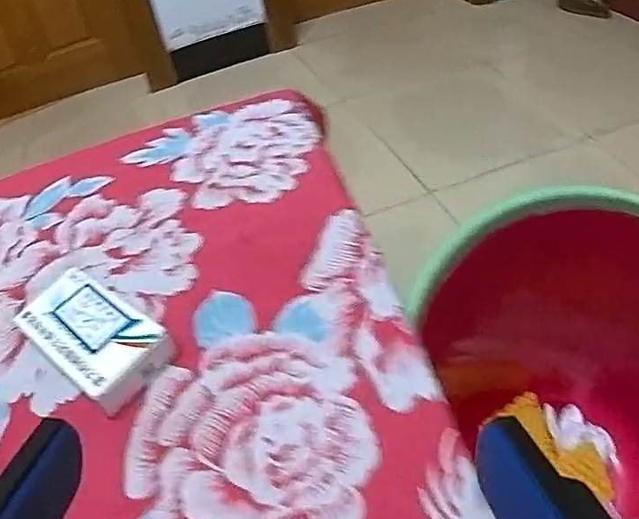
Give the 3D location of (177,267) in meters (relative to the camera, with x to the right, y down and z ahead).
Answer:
(-0.083, 0.005, 0.313)

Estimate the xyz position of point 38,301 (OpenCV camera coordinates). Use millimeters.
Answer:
(-158, 23, 279)

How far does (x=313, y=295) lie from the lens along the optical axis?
283 millimetres

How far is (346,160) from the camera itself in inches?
52.24

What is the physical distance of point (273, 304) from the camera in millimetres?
284

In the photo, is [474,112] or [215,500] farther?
[474,112]

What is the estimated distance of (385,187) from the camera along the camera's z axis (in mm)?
1230

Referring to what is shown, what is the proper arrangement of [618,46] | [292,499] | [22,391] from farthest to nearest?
1. [618,46]
2. [22,391]
3. [292,499]

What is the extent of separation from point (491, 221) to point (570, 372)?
19.1cm

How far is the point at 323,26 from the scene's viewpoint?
6.577 ft

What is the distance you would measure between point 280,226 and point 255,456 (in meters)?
0.148

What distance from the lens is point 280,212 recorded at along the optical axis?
0.337 metres

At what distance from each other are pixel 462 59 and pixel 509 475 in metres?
1.757

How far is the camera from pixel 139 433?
236 mm

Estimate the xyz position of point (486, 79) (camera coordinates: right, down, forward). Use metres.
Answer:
(0.513, -0.545, 1.545)

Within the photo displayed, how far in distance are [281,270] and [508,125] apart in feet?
4.044

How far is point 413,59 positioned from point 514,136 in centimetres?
54.5

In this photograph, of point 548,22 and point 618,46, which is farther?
point 548,22

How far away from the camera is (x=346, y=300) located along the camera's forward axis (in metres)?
0.278

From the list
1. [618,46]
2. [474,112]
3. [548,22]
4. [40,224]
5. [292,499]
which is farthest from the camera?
[548,22]

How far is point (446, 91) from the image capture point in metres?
1.515

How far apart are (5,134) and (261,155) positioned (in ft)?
6.093

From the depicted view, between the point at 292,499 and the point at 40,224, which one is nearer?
the point at 292,499
